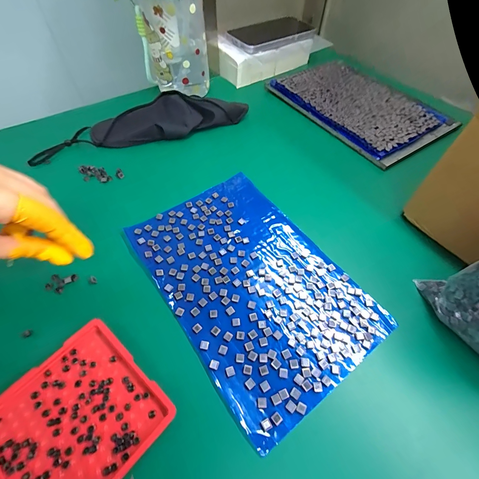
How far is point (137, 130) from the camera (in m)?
0.34
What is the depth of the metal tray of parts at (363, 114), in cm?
41.3
